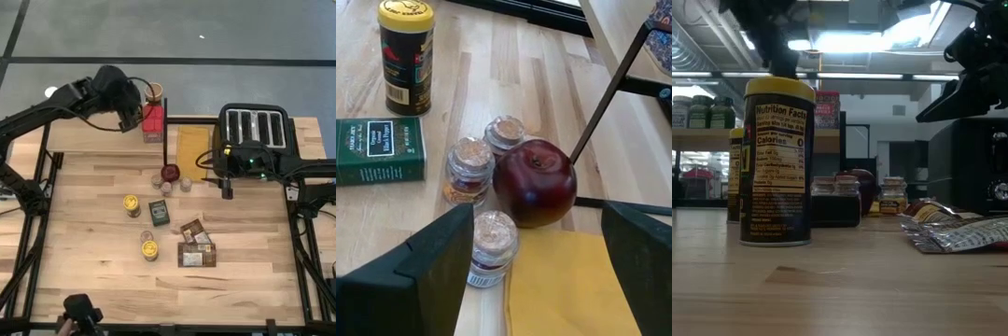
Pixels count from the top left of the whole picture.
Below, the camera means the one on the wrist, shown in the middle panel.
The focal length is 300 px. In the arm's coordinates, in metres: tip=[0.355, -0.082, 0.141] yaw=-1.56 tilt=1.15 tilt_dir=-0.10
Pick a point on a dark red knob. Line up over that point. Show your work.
Dark red knob: at (534, 182)
Spot straight below the gripper: (475, 335)
Offset right in the image ≈ 0.026 m
Offset up in the image ≈ 0.087 m
Image right, in the arm's axes = (cos(yaw), sin(yaw)) = (cos(-1.56), sin(-1.56)) = (0.011, -1.000)
Image up, in the arm's axes = (-sin(yaw), cos(yaw)) = (1.000, 0.011)
Move = offset right × image right + offset up × image up = 0.026 × (0.011, -1.000) + 0.087 × (1.000, 0.011) = (0.087, -0.025) m
New position = tip + move = (0.355, -0.082) + (0.087, -0.025) = (0.442, -0.107) m
Distance to move = √(0.087² + (-0.025)²) = 0.091 m
Lined up before the move (within 0.02 m)? 0.091 ≥ 0.02, so no
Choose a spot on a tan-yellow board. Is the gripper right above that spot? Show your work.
Tan-yellow board: at (567, 289)
Spot straight below the gripper: (475, 335)
Offset right in the image ≈ 0.069 m
Offset up in the image ≈ 0.035 m
Image right, in the arm's axes = (cos(yaw), sin(yaw)) = (cos(-1.56), sin(-1.56)) = (0.011, -1.000)
Image up, in the arm's axes = (-sin(yaw), cos(yaw)) = (1.000, 0.011)
Move = offset right × image right + offset up × image up = 0.069 × (0.011, -1.000) + 0.035 × (1.000, 0.011) = (0.036, -0.069) m
New position = tip + move = (0.355, -0.082) + (0.036, -0.069) = (0.391, -0.151) m
Distance to move = √(0.036² + (-0.069)²) = 0.078 m
Lined up (within 0.02 m)? 0.078 ≥ 0.02, so no
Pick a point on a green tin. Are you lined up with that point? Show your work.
Green tin: at (373, 147)
Spot straight below the gripper: (475, 335)
Offset right in the image ≈ -0.104 m
Offset up in the image ≈ 0.126 m
Image right, in the arm's axes = (cos(yaw), sin(yaw)) = (cos(-1.56), sin(-1.56)) = (0.011, -1.000)
Image up, in the arm's axes = (-sin(yaw), cos(yaw)) = (1.000, 0.011)
Move = offset right × image right + offset up × image up = -0.104 × (0.011, -1.000) + 0.126 × (1.000, 0.011) = (0.125, 0.105) m
New position = tip + move = (0.355, -0.082) + (0.125, 0.105) = (0.480, 0.023) m
Distance to move = √(0.125² + 0.105²) = 0.163 m
Lined up (within 0.02 m)? 0.163 ≥ 0.02, so no
